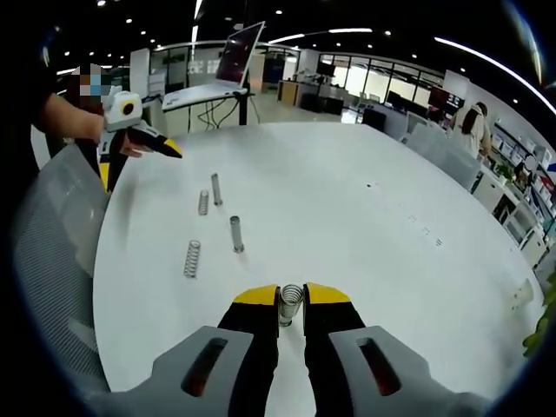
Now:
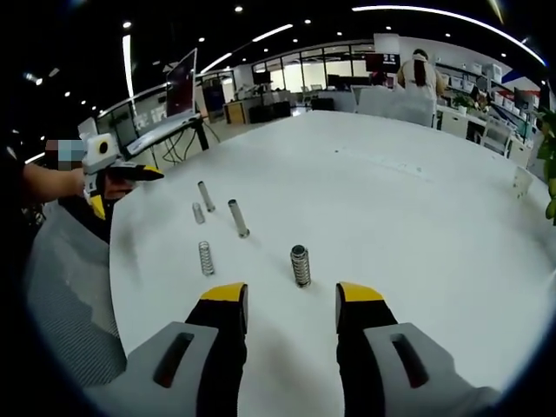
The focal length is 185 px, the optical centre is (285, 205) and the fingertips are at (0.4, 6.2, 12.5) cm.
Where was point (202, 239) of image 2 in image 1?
[196, 237]
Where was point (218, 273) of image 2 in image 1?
[198, 278]
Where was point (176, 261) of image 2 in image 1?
[164, 248]
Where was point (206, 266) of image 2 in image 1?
[190, 267]
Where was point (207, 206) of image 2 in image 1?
[214, 198]
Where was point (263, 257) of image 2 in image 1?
[247, 282]
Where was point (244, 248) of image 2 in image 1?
[233, 262]
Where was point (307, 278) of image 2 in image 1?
[289, 321]
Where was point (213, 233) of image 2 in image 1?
[209, 232]
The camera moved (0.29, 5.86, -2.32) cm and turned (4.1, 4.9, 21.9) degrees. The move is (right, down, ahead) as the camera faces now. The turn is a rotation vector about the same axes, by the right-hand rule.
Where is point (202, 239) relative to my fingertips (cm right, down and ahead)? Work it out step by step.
In image 1: (196, 237)
Lens distortion: small
With the camera's turn undone = (196, 237) rotated by (-4.1, -4.9, -21.9) degrees = (196, 289)
Disparity in y = 289 − 239 = 50 px
Pixels from centre = 289 − 205 = 84 px
Depth = (focal length × move down − pixels from centre × move ahead) ÷ disparity = (185 × 5.86 − 84 × (-2.32)) ÷ 50 = (1084.1 − (-194.88)) ÷ 50 = 1278.98 ÷ 50 = 25.6 cm
Right of the camera ≈ -12.5 cm
Down from the camera ≈ 5.1 cm
Offset = (right, down, depth) − fingertips = (-12.5, 5.1, 25.6) − (0.4, 6.2, 12.5) = (-12.9, -1.1, 13.1) cm
Between the fingers? no
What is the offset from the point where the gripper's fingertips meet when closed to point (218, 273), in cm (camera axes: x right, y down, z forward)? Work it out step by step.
In image 1: (198, 278)
Lens distortion: too large to triangulate
Depth ≈ 20.7 cm
Right of the camera ≈ -8.3 cm
Down from the camera ≈ 8.4 cm
Offset = (right, down, depth) − fingertips = (-8.3, 8.4, 20.7) − (0.4, 6.2, 12.5) = (-8.7, 2.2, 8.2) cm
Between the fingers? no
